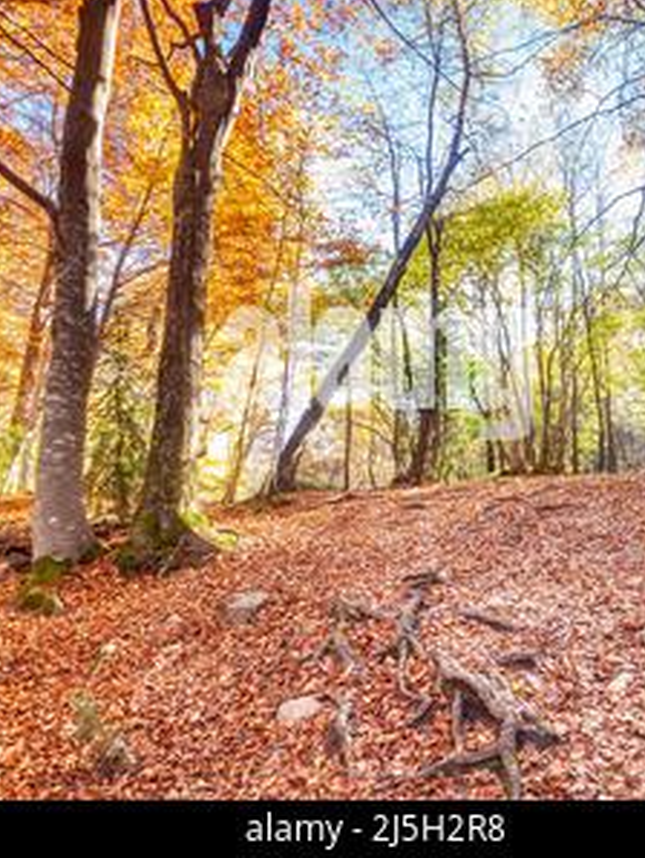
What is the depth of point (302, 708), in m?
3.60
